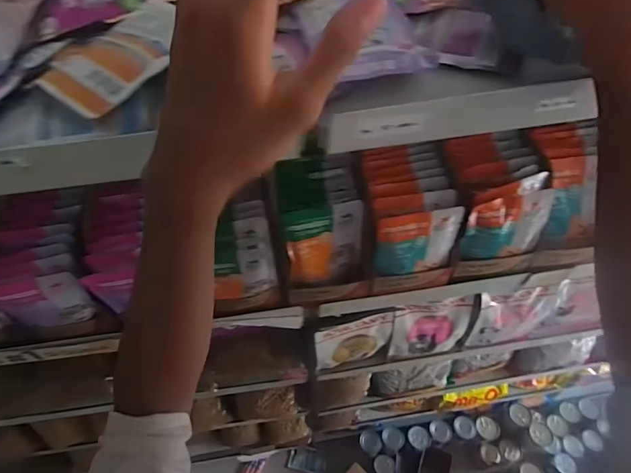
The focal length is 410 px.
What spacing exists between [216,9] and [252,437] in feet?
3.948

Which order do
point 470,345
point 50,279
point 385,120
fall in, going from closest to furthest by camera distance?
point 385,120
point 50,279
point 470,345

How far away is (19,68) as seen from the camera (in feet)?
0.964

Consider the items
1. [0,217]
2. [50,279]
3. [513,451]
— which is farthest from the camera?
[513,451]

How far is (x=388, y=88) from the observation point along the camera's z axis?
12.67 inches

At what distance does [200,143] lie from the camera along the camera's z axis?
0.704ft

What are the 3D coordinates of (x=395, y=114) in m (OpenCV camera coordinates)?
(0.056, -0.085, 0.294)

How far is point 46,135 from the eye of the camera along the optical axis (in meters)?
0.268

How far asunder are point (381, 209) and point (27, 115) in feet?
1.106

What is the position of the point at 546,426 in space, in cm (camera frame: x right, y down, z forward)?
(77.1, 64.1, 140.3)

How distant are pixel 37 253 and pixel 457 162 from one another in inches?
18.90

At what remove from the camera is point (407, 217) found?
1.467 feet

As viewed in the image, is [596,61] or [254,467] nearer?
[596,61]

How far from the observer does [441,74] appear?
32.6cm

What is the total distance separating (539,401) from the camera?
4.819 ft

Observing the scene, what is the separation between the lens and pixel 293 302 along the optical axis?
51.4cm

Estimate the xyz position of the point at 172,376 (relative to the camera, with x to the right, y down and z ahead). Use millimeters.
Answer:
(-120, 117, 329)

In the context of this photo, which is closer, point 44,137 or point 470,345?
point 44,137

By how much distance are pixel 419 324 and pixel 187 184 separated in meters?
0.584

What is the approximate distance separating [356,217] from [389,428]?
44.16 inches

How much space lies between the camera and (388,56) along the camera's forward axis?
0.290 meters

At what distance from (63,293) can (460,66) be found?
43.3 cm

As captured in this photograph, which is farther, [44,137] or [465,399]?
[465,399]
